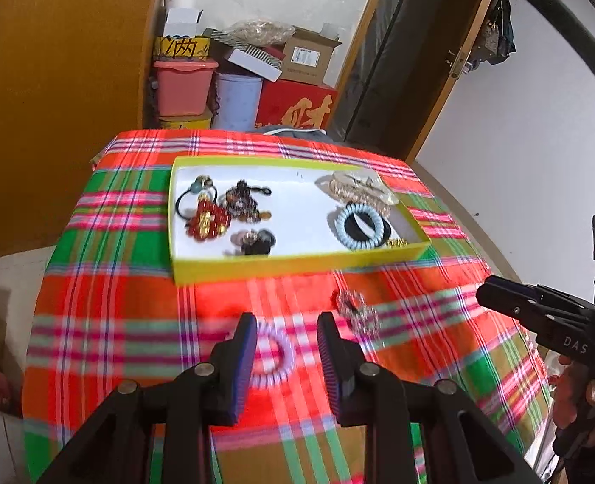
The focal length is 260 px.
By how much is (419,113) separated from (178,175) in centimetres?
199.6

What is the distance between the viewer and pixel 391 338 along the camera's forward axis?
218 mm

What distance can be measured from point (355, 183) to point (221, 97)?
81.8cm

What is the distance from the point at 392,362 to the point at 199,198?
219mm

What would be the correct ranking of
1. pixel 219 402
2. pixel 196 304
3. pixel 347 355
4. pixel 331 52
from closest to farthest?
pixel 219 402, pixel 347 355, pixel 196 304, pixel 331 52

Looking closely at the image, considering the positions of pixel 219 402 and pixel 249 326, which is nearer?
pixel 219 402

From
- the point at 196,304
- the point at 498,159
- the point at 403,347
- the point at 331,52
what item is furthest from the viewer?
the point at 498,159

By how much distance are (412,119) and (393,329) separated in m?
2.025

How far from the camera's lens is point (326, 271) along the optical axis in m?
0.249

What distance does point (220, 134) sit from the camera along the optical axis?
1.274 ft

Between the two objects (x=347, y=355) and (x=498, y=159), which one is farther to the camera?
(x=498, y=159)

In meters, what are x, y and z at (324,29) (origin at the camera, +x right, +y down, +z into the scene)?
(0.124, -0.931, 0.861)

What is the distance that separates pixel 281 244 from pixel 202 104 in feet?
2.700

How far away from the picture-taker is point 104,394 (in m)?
0.115

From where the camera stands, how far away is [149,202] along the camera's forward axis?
245 millimetres

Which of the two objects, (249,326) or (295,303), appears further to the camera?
(295,303)

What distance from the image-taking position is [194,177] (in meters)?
0.283

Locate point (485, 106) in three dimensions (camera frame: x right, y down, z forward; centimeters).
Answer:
(135.1, -98.2, 131.9)

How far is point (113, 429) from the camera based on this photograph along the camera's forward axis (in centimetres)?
4.6

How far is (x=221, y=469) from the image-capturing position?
10.9cm

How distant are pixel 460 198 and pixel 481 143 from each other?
46.8cm

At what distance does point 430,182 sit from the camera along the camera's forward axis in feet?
6.279

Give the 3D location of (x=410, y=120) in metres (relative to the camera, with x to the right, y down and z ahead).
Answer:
(0.900, -0.970, 1.771)
